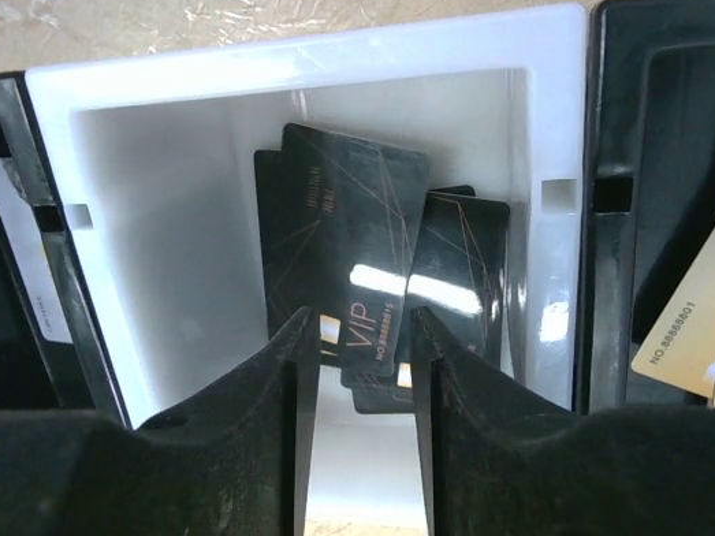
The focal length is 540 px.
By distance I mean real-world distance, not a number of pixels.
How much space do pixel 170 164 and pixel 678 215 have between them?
16.0 centimetres

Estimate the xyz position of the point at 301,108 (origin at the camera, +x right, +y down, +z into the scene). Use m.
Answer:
(-0.019, -0.055, 0.185)

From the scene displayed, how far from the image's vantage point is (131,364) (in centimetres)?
14.7

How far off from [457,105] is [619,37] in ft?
0.274

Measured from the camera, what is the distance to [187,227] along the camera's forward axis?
0.549 ft

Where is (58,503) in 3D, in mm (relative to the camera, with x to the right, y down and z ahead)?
(-19, 15, 34)

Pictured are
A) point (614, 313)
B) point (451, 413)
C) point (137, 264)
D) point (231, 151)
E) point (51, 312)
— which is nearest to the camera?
point (451, 413)

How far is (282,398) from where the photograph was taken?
3.71 inches

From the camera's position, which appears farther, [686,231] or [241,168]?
[241,168]

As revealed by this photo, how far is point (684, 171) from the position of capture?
165mm

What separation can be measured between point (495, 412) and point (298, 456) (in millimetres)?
52

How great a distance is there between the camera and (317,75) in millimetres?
106

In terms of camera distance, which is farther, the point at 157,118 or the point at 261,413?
the point at 157,118

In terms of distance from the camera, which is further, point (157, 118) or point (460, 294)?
point (460, 294)

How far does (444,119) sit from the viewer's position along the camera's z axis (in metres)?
0.175

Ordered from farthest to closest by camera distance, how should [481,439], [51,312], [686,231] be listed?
1. [51,312]
2. [686,231]
3. [481,439]

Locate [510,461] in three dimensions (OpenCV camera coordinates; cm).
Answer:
(1.4, 1.8, 5.0)

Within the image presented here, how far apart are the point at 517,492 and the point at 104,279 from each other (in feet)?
0.392

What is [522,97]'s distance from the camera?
0.340 feet

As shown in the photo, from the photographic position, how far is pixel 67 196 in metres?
0.130

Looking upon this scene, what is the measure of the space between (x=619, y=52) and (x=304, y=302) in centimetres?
14.4

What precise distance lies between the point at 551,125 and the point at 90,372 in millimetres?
135

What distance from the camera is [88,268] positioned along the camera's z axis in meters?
0.138
